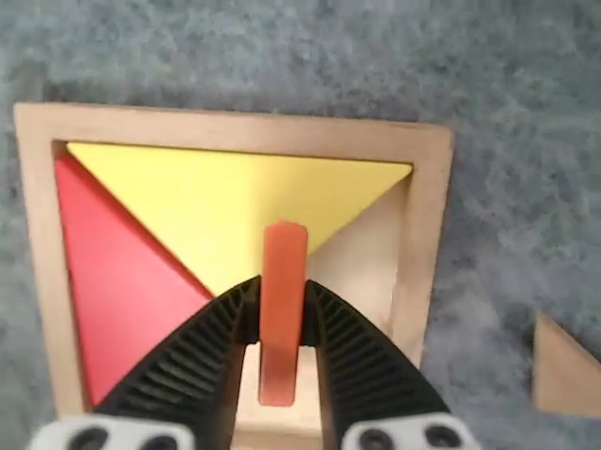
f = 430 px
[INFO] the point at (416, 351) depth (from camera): 132 mm.
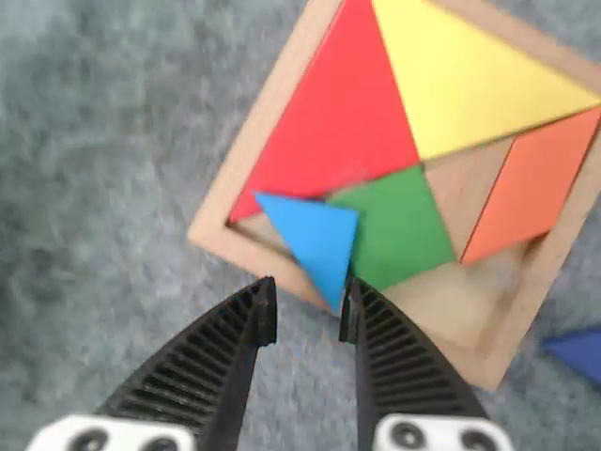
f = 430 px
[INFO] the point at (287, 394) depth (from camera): 158 mm.
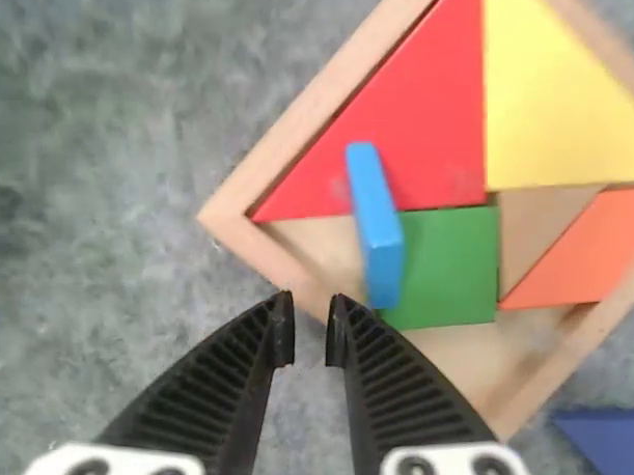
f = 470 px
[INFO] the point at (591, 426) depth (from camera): 161 mm.
